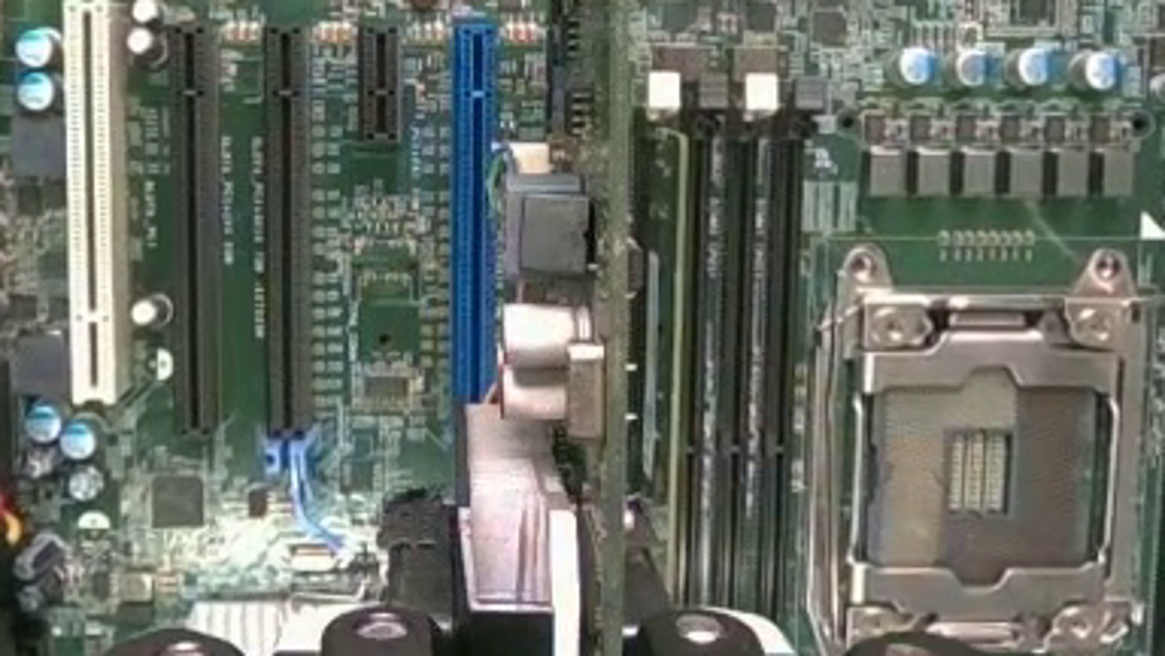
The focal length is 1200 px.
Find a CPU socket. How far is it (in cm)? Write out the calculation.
Pixel: (984, 463)
Endpoints: (820, 461), (1138, 470)
Apparent size = √((1138 − 820)² + (470 − 461)²) = 318 px
Real size ≈ 7.4 cm
Distance from the camera = focal length × real size / apparent size = 1200 × 7.4 / 318 = 27.9 cm
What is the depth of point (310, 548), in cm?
27.0
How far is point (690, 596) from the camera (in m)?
0.269
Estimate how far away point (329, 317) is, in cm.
26.7
